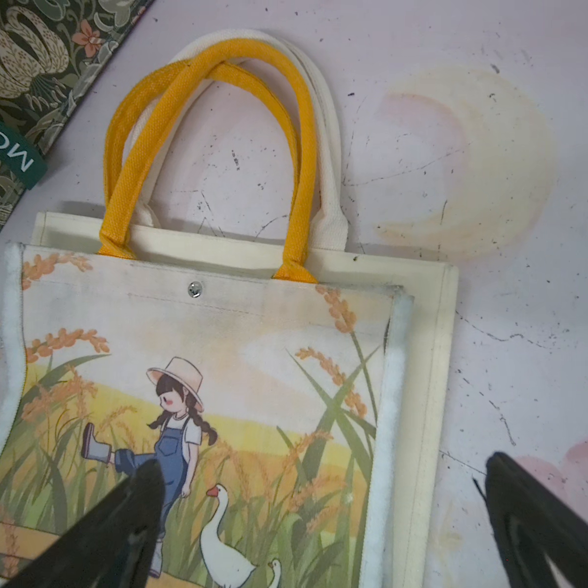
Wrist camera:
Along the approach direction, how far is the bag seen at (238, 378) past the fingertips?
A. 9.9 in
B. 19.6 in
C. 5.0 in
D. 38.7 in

C

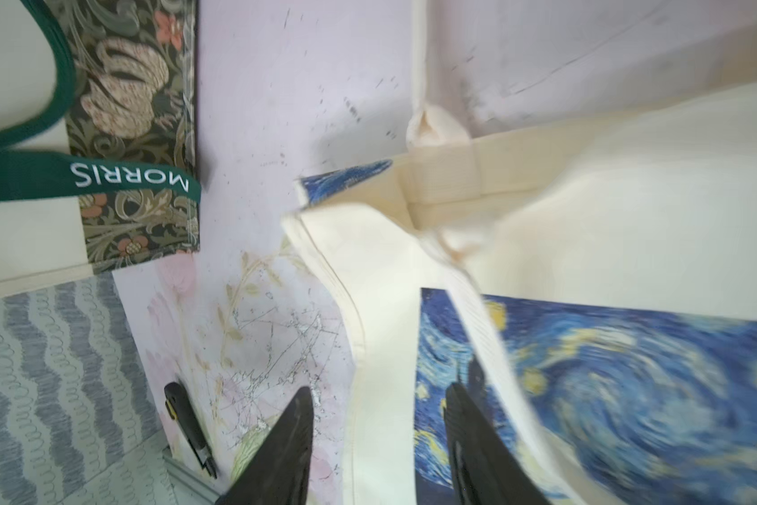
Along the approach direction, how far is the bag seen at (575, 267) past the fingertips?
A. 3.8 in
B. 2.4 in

B

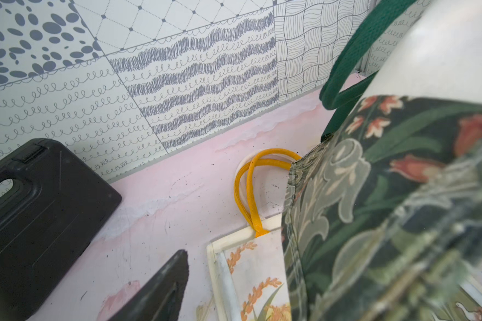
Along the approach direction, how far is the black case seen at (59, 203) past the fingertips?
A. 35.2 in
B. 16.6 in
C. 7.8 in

C

